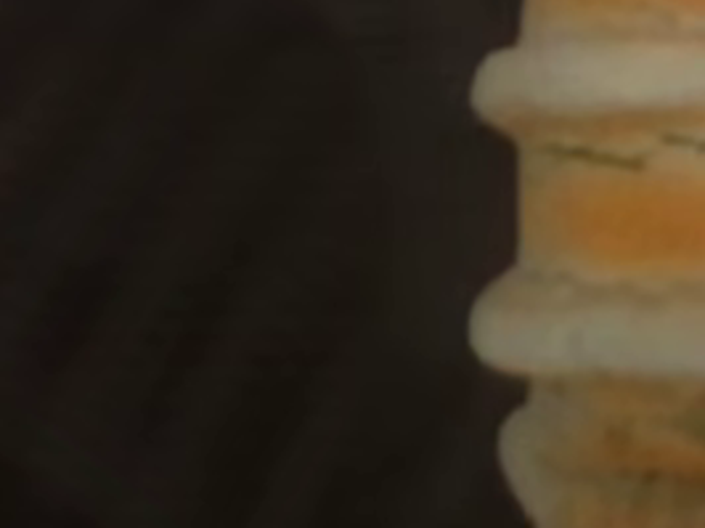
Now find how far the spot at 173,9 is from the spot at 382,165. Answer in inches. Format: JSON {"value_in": 2.1}
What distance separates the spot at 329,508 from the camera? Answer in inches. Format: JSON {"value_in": 12.2}
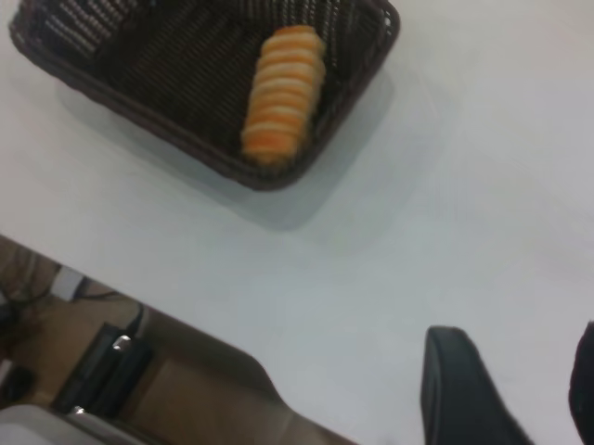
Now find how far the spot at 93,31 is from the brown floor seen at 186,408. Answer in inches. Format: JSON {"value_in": 42.7}
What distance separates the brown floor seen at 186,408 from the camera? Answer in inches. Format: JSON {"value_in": 55.8}
